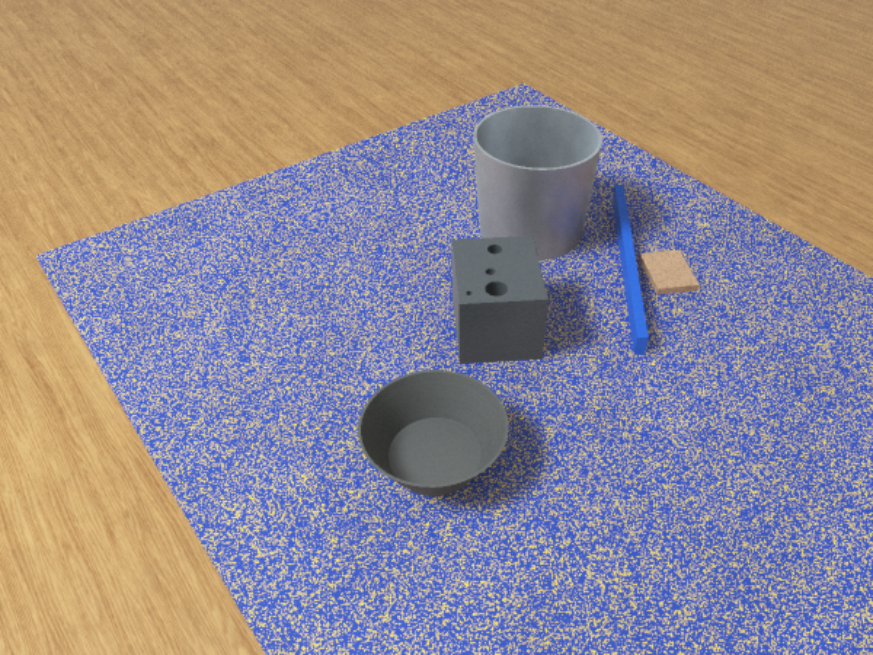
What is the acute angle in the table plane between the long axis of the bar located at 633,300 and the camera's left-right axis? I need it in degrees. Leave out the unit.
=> 85
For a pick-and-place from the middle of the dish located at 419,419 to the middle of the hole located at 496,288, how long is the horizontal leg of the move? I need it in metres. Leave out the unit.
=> 0.120
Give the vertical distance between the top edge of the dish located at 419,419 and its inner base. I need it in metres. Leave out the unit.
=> 0.032
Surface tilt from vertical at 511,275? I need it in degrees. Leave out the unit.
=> 90
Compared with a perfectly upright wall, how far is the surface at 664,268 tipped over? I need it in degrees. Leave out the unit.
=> 90
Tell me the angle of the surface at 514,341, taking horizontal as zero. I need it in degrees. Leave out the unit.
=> 90
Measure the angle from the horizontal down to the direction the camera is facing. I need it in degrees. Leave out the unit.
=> 43
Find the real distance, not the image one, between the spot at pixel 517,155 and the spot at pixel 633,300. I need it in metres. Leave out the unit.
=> 0.201
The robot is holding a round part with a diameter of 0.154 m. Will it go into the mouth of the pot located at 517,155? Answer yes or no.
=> No.
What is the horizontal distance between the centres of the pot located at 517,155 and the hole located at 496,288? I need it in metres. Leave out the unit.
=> 0.170
